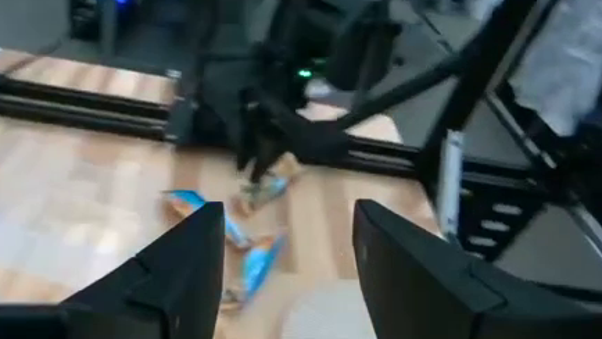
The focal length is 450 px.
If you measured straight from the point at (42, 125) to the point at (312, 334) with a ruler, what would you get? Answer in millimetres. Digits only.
476

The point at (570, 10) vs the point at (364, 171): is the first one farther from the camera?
yes

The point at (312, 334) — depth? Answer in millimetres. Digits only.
496

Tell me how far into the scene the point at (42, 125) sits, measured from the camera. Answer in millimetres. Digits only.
620

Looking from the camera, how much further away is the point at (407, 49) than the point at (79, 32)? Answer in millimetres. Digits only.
1135

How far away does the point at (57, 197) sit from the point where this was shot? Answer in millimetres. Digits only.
534

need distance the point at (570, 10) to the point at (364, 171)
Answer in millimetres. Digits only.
2595

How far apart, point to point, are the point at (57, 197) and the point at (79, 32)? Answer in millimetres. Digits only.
2182

